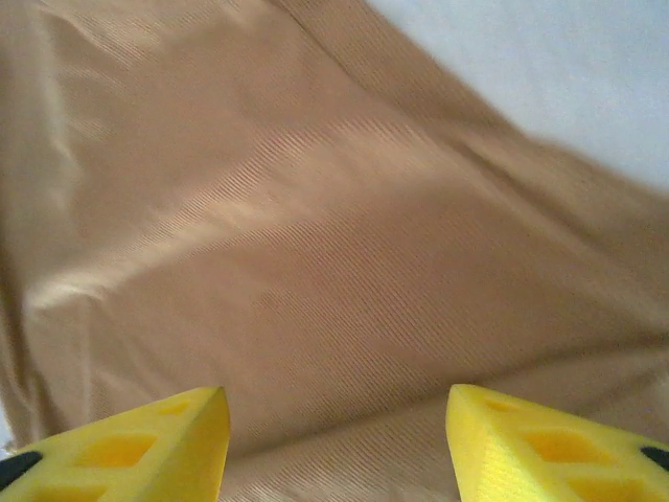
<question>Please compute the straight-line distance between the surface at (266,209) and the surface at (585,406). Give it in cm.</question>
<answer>12.7 centimetres.</answer>
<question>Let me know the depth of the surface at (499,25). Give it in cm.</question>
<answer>12.0 centimetres.</answer>
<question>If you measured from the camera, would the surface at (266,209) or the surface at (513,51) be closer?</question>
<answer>The surface at (513,51).</answer>
